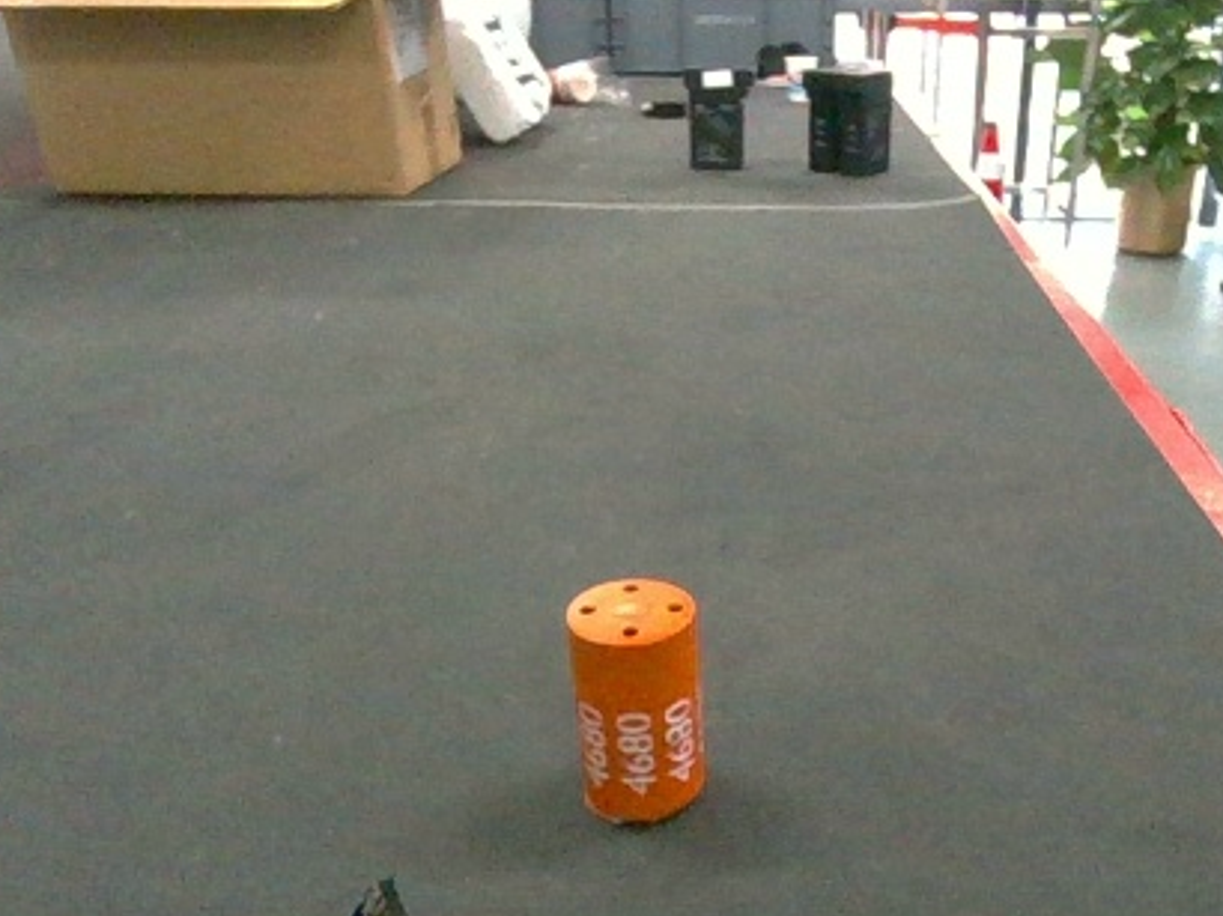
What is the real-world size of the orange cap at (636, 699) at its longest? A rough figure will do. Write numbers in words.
Three inches
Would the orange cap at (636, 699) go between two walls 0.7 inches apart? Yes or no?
No
